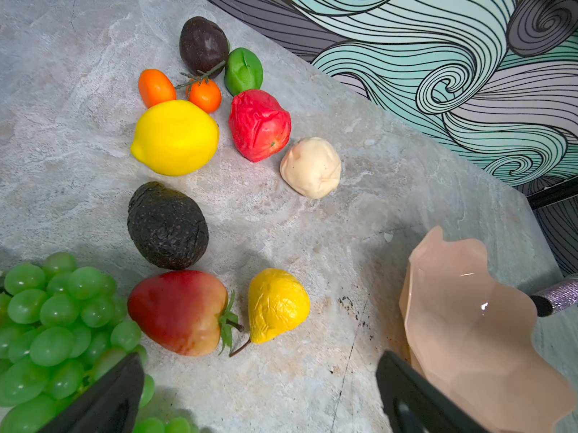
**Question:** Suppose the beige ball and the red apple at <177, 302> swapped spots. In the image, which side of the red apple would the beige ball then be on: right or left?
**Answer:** Left.

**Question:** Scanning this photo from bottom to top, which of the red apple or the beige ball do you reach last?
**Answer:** The beige ball.

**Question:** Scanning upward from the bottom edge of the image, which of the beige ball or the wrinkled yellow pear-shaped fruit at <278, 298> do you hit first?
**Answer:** The wrinkled yellow pear-shaped fruit.

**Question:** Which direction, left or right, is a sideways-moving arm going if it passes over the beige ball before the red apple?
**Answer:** Left.

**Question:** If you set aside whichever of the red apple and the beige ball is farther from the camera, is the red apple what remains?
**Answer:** Yes.

